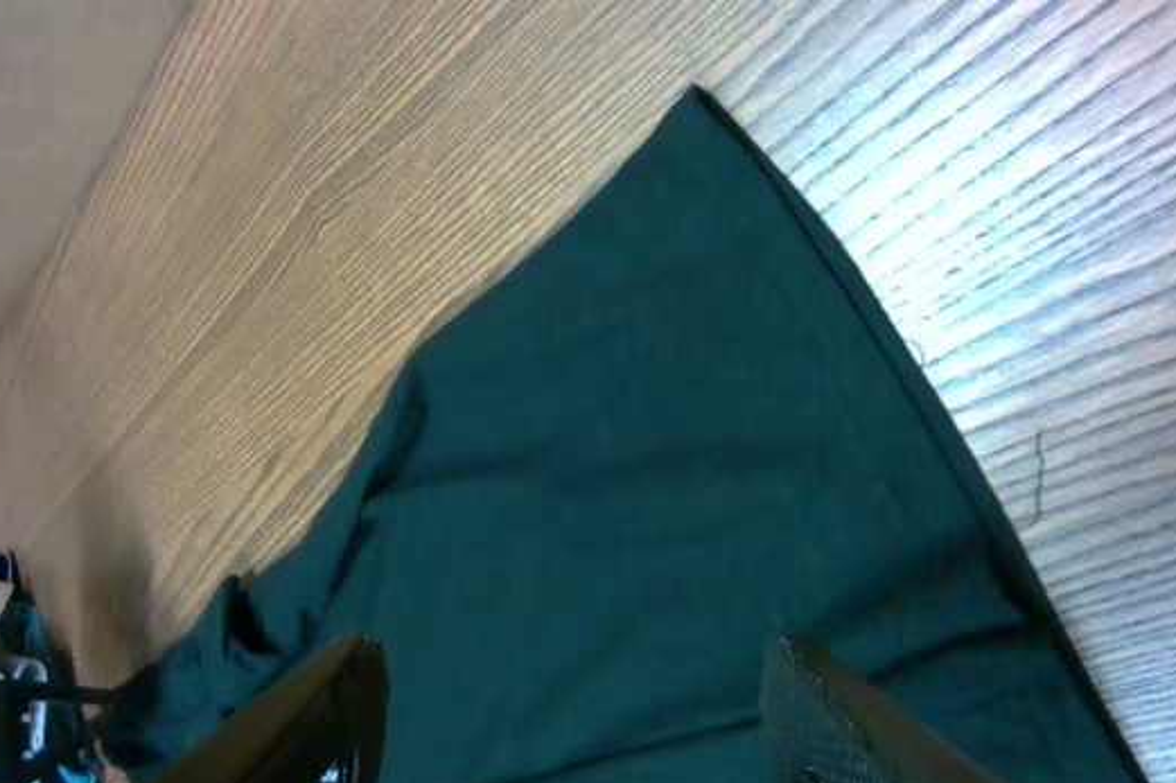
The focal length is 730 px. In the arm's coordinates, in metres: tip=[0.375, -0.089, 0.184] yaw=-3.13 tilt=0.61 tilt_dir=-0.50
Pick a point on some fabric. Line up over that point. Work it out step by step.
Fabric: pixel (664, 484)
Where the gripper would land: (855, 437)
Gap right in the image ≈ -0.073 m
Gap up in the image ≈ -0.028 m
Image right, in the arm's axes = (cos(yaw), sin(yaw)) = (cos(-3.13), sin(-3.13)) = (-1.000, -0.012)
Image up, in the arm's axes = (-sin(yaw), cos(yaw)) = (0.012, -1.000)
Move = gap right × image right + gap up × image up = -0.073 × (-1.000, -0.012) + (-0.028) × (0.012, -1.000) = (0.073, 0.029) m
Goal = tip + move = (0.375, -0.089) + (0.073, 0.029) = (0.448, -0.060) m
Distance to move = √(0.073² + 0.029²) = 0.079 m
Lined up already (within 0.02 m)? 0.079 ≥ 0.02, so no
